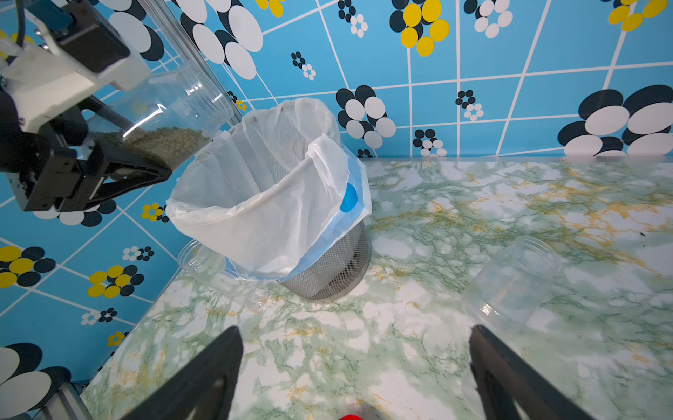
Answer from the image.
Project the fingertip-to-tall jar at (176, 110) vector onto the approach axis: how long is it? About 0.184 m.
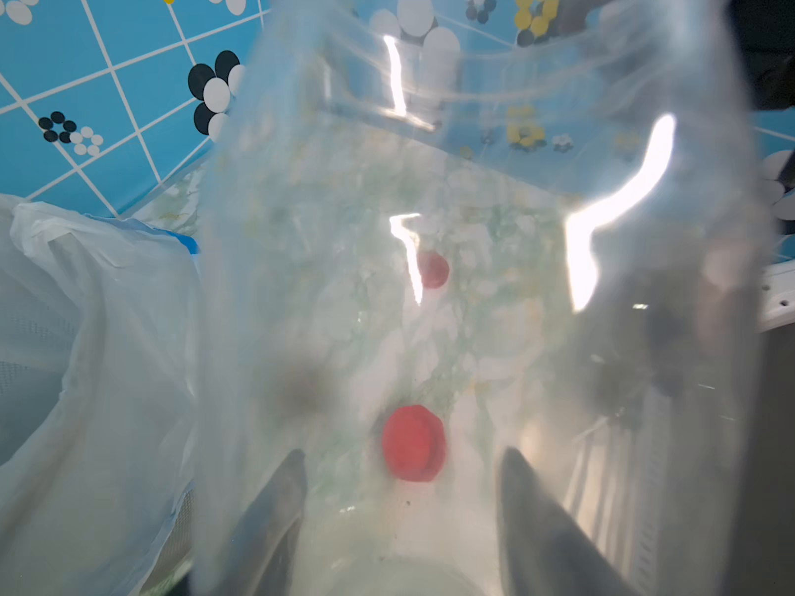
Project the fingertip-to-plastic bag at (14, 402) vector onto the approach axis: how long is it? About 0.158 m.
